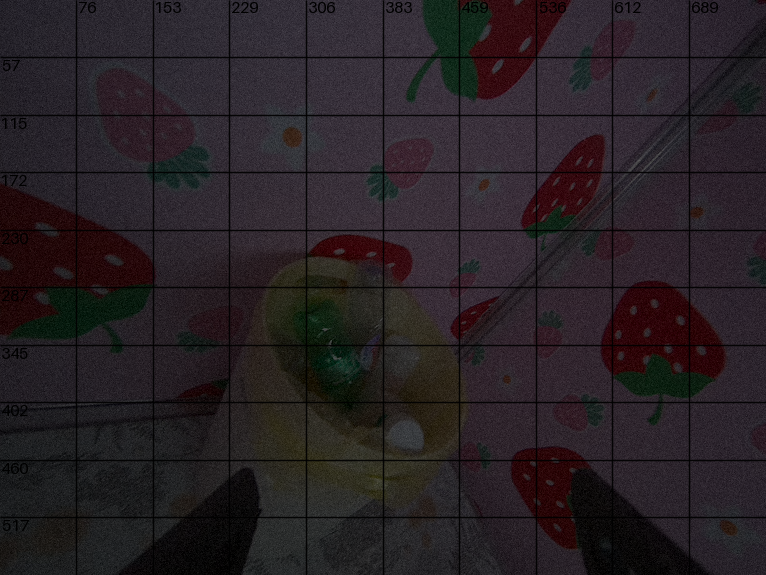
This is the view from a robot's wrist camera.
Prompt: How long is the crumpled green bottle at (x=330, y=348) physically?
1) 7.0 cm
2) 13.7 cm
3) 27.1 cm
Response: 2

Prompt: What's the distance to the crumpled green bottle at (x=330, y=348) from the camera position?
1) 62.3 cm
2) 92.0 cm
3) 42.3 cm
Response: 3

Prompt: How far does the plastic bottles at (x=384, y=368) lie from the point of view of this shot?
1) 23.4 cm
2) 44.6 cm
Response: 2

